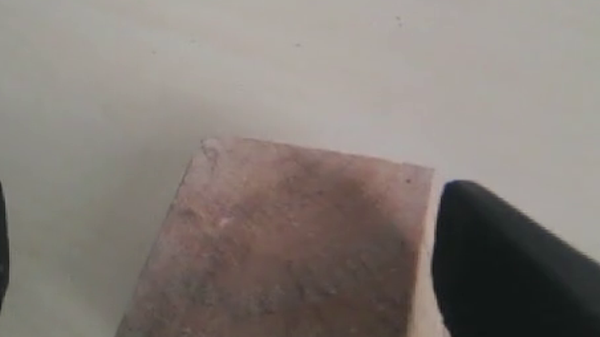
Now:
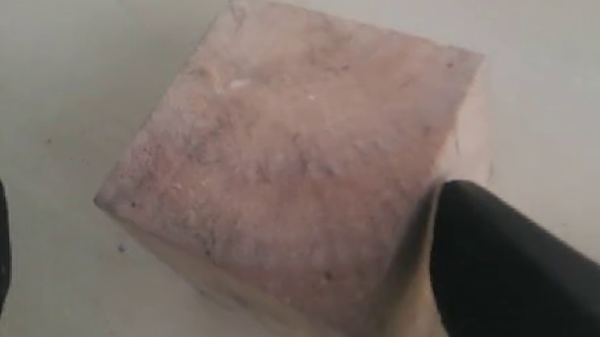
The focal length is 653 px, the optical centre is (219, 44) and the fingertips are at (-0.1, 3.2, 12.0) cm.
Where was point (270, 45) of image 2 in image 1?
[246, 180]
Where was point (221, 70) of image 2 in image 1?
[206, 210]
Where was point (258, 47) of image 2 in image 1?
[236, 183]
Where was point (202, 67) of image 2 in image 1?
[188, 208]
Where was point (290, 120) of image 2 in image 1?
[279, 249]
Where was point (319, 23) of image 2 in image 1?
[287, 154]
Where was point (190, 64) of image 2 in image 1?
[176, 207]
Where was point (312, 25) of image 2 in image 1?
[282, 157]
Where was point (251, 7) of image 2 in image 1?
[222, 145]
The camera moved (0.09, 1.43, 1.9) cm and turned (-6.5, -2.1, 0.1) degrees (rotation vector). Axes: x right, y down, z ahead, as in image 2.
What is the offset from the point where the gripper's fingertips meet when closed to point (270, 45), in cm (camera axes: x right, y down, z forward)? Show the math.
Same point in image 1: (246, 180)
Lens distortion: small
With the camera's turn undone = (246, 180) rotated by (6.5, 2.1, -0.1) degrees = (270, 104)
Disparity in y = 104 − 45 = 59 px
Pixels from centre = 104 − 44 = 60 px
Depth = (focal length × move down − pixels from centre × move ahead) / disparity = (653 × 1.43 − 60 × 1.9) / 59 = (933.79 − 114) / 59 = 819.79 / 59 = 13.9 cm
Right of the camera = (x − centre x) × depth / focal length = (270 − 219) × 13.9 / 653 = 1.1 cm
Down from the camera = (y − centre y) × depth / focal length = (45 − 44) × 13.9 / 653 = 0.0 cm
From the fingertips = (right, down, depth) − fingertips = (1.1, 0.0, 13.9) − (-0.1, 3.2, 12.0) = (1.2, -3.2, 1.9) cm
Between the fingers? no
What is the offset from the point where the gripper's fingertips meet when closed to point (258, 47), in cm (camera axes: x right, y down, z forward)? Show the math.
Same point in image 1: (236, 183)
Lens distortion: small
With the camera's turn undone = (236, 183) rotated by (6.5, 2.1, -0.1) degrees = (260, 107)
Disparity in y = 107 − 47 = 60 px
Pixels from centre = 107 − 44 = 63 px
Depth = (focal length × move down − pixels from centre × move ahead) / disparity = (653 × 1.43 − 63 × 1.9) / 60 = (933.79 − 119.7) / 60 = 814.09 / 60 = 13.6 cm
Right of the camera = (x − centre x) × depth / focal length = (258 − 219) × 13.6 / 653 = 0.8 cm
Down from the camera = (y − centre y) × depth / focal length = (47 − 44) × 13.6 / 653 = 0.1 cm
From the fingertips = (right, down, depth) − fingertips = (0.8, 0.1, 13.6) − (-0.1, 3.2, 12.0) = (0.9, -3.1, 1.6) cm
Between the fingers? no
